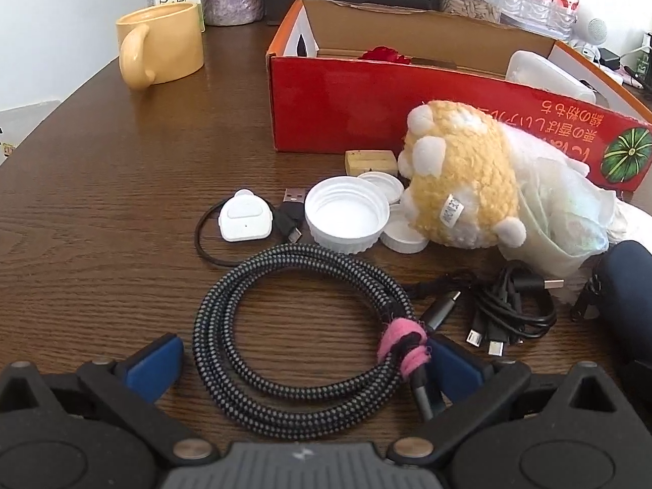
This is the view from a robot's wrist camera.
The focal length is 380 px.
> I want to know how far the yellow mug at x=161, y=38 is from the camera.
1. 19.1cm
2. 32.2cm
2.
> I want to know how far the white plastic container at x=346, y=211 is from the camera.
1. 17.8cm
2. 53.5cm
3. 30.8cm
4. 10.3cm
1.
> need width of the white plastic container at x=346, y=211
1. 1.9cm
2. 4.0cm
2.
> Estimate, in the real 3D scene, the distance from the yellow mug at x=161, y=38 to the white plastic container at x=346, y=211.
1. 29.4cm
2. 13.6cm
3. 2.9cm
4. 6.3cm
1.
